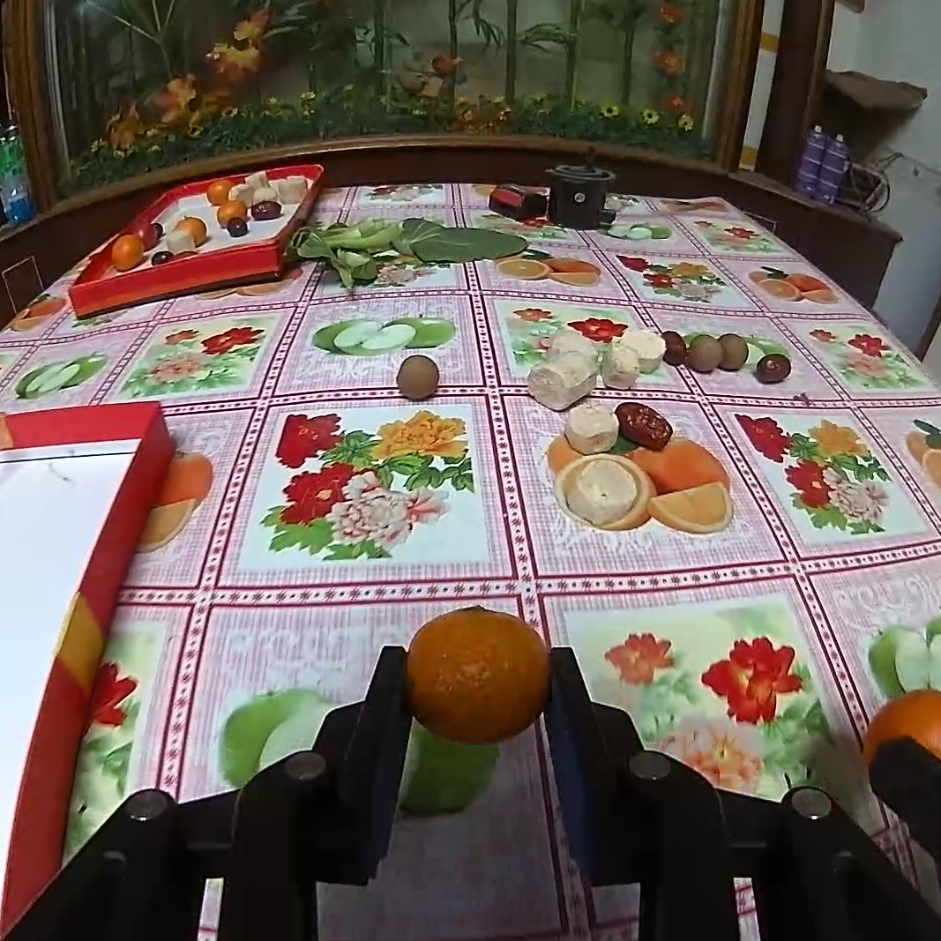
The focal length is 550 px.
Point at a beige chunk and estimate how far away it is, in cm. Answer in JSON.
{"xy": [563, 380], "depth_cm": 25.2}
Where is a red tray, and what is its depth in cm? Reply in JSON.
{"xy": [226, 261], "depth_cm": 35.1}
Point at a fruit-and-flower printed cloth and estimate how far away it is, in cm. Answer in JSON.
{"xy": [833, 504], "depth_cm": 23.5}
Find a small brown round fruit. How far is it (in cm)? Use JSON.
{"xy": [417, 377], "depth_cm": 25.9}
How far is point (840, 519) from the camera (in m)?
0.228
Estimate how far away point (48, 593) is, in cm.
17.2
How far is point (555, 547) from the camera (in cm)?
21.0
